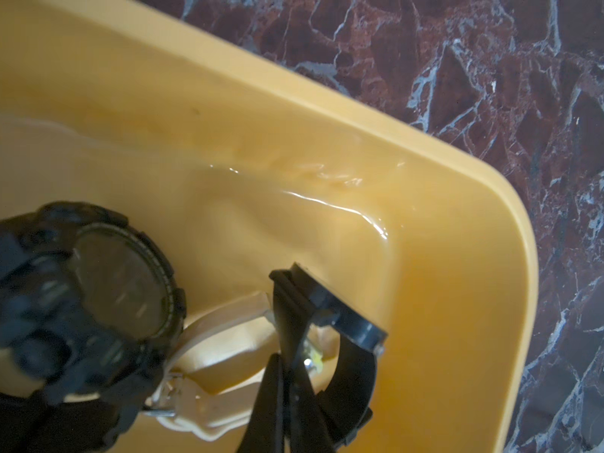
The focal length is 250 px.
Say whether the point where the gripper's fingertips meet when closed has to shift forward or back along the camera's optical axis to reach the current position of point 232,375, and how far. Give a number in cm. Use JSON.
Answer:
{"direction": "forward", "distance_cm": 2.4}

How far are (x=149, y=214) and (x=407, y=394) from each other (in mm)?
146

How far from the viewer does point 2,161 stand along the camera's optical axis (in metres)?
0.079

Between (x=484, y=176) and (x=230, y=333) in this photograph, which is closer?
(x=484, y=176)

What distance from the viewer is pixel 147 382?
6.8 cm

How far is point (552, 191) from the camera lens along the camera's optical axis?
0.212 m

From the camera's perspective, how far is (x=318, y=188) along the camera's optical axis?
12.0 centimetres

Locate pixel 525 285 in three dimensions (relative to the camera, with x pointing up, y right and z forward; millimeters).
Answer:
(-20, 82, 97)

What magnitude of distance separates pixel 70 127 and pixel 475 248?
0.519 feet

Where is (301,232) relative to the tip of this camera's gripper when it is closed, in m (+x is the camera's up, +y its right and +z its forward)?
(0.047, 0.004, 0.029)

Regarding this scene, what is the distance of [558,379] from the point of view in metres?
0.251

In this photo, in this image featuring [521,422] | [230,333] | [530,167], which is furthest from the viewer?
[521,422]

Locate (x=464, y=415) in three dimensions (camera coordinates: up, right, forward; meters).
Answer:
(-0.074, 0.068, 0.111)

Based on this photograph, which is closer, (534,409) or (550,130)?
(550,130)

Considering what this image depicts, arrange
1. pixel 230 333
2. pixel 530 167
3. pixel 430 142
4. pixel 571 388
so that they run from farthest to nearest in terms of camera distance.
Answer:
pixel 571 388
pixel 530 167
pixel 230 333
pixel 430 142

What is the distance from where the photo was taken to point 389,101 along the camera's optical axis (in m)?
0.143

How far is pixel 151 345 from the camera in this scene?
0.227 feet

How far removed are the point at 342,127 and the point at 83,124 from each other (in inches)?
3.47

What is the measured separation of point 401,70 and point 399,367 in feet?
0.498

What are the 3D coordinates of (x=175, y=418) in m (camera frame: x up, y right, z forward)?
(-0.069, -0.049, 0.095)

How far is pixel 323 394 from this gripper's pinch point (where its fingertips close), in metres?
0.016

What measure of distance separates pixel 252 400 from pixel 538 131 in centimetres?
25.4

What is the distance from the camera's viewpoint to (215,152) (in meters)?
0.099

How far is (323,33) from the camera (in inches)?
4.86

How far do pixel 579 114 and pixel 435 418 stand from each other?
0.250m

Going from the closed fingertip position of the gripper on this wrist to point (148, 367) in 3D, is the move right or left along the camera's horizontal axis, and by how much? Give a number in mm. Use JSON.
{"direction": "left", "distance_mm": 38}

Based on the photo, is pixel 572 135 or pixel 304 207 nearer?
pixel 304 207
